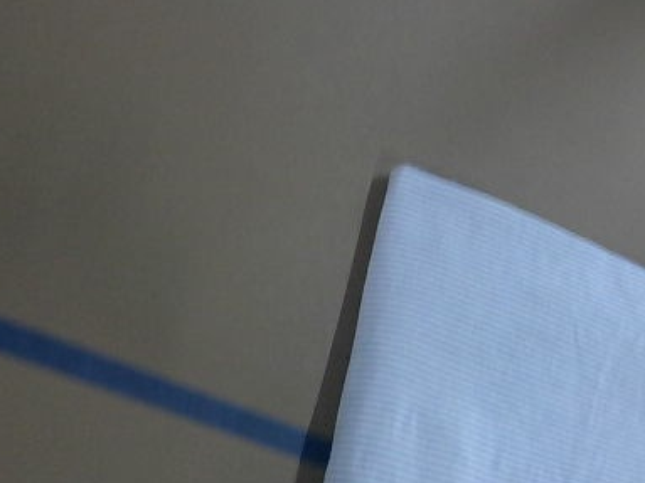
depth of pixel (637, 69)
Report lengths in mm.
=> about 398mm
I need to know: is pixel (32, 29) nearer the camera than pixel (309, 0) is? Reply YES or NO.
=> YES
How far is pixel (309, 0) located from pixel (335, 419) (mm)?
=> about 159mm
Distance, pixel (56, 285) to pixel (637, 69) (mm)?
=> about 307mm
